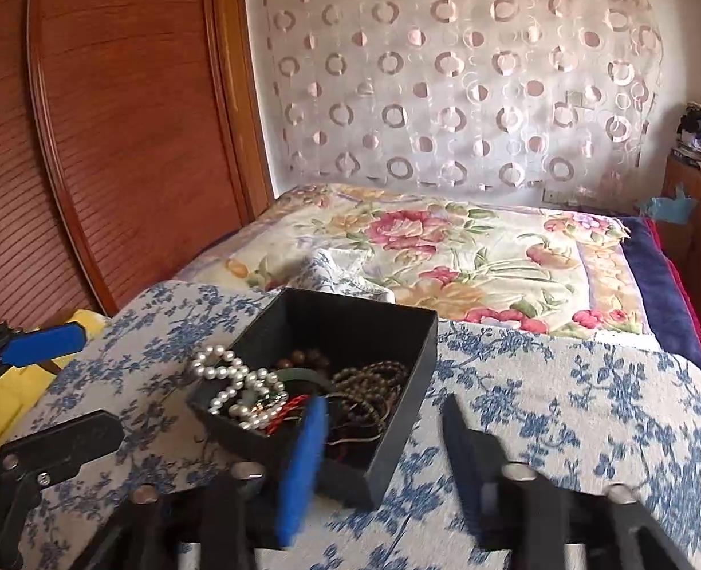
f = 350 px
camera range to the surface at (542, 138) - 160 cm
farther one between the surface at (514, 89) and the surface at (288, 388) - the surface at (514, 89)
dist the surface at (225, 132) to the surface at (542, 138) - 157 cm
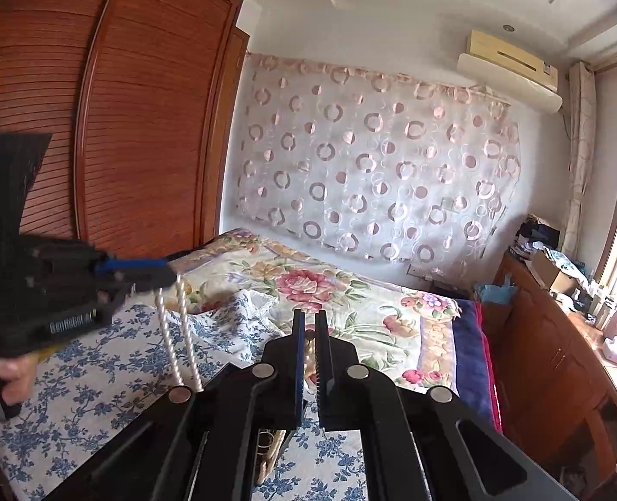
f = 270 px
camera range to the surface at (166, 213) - 113 cm
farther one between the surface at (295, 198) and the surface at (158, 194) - the surface at (295, 198)
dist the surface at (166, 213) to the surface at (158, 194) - 12 cm
